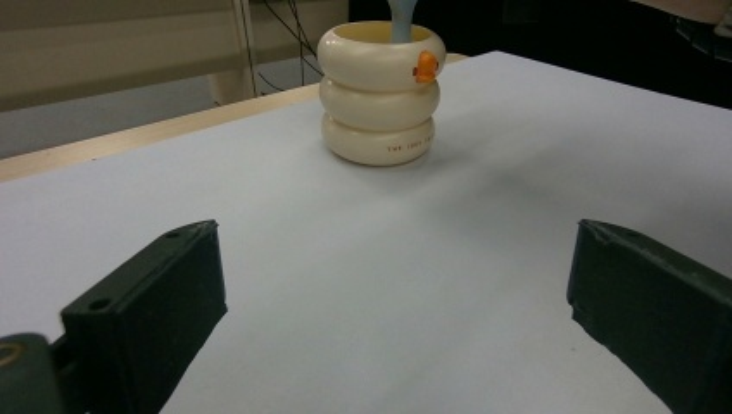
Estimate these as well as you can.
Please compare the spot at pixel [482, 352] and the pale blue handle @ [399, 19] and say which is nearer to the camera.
spot at pixel [482, 352]
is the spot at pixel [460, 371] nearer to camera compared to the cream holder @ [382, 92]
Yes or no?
Yes
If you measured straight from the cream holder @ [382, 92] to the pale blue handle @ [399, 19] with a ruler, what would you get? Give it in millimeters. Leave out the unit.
57
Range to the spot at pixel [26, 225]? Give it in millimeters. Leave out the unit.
251
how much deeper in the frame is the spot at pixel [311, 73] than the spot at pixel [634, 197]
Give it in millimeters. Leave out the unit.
1604
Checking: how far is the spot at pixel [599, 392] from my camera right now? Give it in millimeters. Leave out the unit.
172
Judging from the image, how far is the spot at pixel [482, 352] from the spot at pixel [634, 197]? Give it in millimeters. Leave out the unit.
211
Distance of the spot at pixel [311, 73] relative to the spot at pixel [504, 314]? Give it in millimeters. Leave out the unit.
1886
